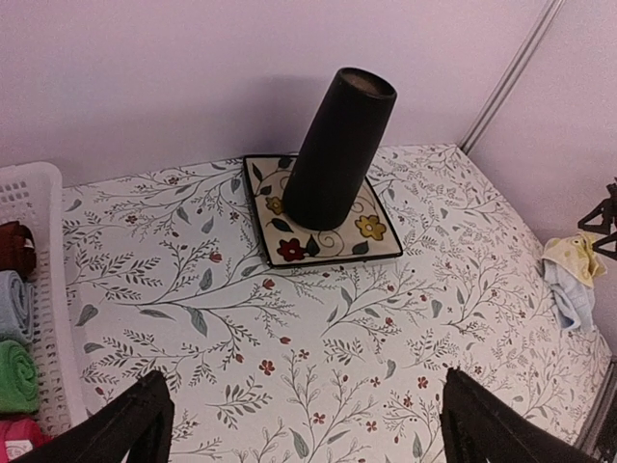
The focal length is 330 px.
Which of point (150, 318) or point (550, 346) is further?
point (550, 346)

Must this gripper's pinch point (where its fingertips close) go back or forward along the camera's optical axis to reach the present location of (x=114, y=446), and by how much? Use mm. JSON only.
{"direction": "back", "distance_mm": 36}

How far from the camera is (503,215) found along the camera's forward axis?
2.217 ft

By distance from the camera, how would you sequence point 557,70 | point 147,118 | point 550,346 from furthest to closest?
1. point 557,70
2. point 550,346
3. point 147,118

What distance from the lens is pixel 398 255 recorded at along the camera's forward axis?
469mm

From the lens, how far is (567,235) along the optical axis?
0.640m

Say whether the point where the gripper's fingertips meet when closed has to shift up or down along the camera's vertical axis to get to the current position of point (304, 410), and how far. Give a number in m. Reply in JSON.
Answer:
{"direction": "down", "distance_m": 0.142}

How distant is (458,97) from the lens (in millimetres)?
666

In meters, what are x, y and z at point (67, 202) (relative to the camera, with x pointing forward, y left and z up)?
(0.377, 0.332, 0.034)

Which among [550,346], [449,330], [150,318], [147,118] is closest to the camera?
[150,318]

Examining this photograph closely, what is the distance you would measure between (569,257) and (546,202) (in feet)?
0.692

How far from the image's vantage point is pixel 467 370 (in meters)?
0.392

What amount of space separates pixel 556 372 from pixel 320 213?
51.0cm

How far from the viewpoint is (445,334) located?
1.387 feet

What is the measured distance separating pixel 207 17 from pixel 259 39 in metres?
0.078

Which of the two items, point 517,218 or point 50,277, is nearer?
point 50,277

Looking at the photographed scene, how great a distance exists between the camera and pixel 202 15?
31.4cm

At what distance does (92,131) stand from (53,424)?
13.69 inches

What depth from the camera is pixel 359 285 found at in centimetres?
43.7

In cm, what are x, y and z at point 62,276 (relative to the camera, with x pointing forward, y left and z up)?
(22.1, 20.3, -4.2)

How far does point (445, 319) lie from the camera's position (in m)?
0.440

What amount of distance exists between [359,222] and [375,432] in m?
0.302

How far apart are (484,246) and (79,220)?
687mm

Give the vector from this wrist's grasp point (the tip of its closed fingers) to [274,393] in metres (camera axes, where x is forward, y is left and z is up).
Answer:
(0.221, 0.033, -0.123)

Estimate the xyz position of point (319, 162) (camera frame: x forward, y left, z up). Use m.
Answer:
(0.381, -0.016, 0.075)

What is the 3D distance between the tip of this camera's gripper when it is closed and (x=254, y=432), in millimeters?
248

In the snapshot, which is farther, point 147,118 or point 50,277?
point 147,118
